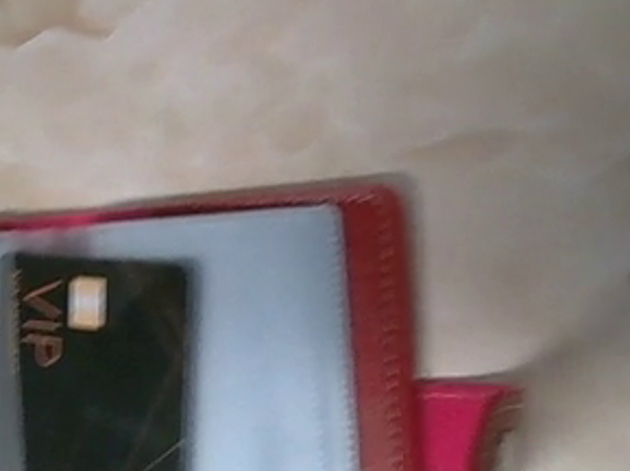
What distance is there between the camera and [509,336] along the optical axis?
17.3 centimetres

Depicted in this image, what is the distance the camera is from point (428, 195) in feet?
0.587

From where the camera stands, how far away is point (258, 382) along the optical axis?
0.624ft

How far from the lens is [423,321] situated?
0.178 meters

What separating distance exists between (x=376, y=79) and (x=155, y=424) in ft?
0.303

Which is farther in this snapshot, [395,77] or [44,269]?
[44,269]

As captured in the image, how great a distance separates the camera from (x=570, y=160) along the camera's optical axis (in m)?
0.170

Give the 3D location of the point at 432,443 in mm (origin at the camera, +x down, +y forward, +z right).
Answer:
(43, 177, 24)

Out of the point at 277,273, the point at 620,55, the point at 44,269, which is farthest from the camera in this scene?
the point at 44,269

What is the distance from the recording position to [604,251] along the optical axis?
0.167 meters

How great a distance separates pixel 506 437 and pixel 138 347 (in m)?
0.085

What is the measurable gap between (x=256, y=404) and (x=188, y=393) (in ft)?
0.055

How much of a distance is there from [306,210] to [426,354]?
0.040 m

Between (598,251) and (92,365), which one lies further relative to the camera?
(92,365)

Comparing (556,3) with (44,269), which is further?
(44,269)

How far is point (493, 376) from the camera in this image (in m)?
0.173

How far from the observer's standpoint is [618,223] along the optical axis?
16.7 cm

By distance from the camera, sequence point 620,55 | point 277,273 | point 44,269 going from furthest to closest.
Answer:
point 44,269 > point 277,273 > point 620,55

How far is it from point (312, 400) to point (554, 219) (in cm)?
6.3

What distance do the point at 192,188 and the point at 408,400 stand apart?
2.68 inches

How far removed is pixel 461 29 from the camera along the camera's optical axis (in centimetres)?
17.7

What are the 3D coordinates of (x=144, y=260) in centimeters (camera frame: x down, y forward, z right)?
(0.6, 19.9, -4.0)

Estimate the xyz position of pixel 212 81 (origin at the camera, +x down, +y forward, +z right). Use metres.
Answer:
(-0.035, 0.196, -0.023)
